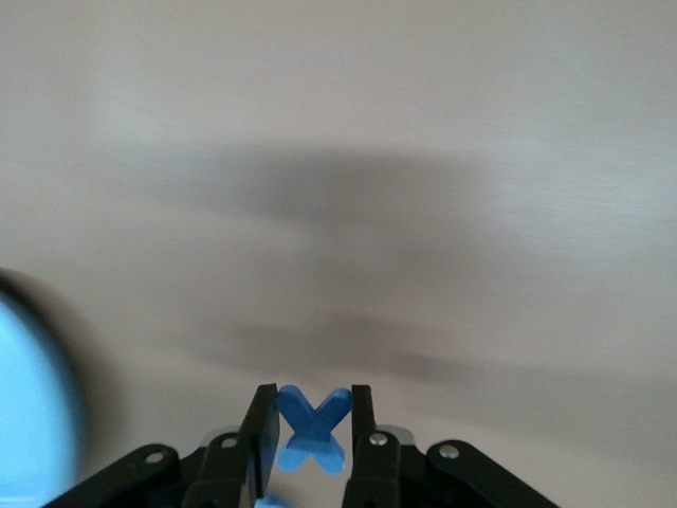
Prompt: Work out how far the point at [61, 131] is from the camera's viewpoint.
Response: 0.233 meters

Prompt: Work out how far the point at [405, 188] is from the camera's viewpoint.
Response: 0.193 meters

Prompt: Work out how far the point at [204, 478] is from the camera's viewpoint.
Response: 0.095 meters

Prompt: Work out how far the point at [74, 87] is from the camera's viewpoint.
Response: 0.226 meters

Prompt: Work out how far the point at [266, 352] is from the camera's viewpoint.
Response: 0.223 meters

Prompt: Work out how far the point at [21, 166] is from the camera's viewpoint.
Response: 0.243 meters

